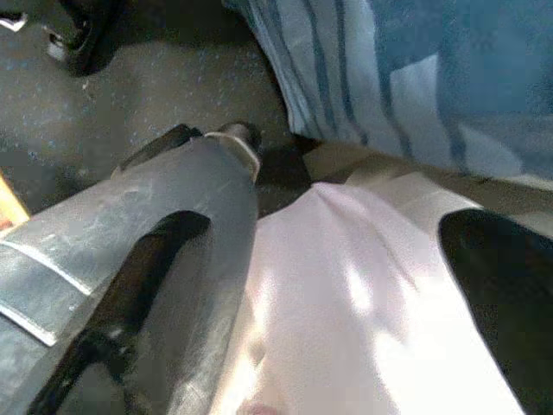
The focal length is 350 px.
How far away does the spot at pixel (115, 46) sit from the point where this was shot? No need to be exact. Write numbers in words.
fifty-five centimetres
How far away does the spot at pixel (545, 67) sit from the point where this was shot? No need to be exact. Write numbers in words.
fifteen centimetres
How far away does the spot at pixel (130, 18) sit from the point where this was shot? No need to be exact. Write numbers in words.
fifty-four centimetres
How far away does the spot at pixel (172, 226) sit from the point where this was shot? No need to be exact. Write numbers in words.
eight centimetres
How far away does the spot at pixel (268, 32) sit from the point where this was shot? No need to be exact. Write numbers in words.
thirty-eight centimetres
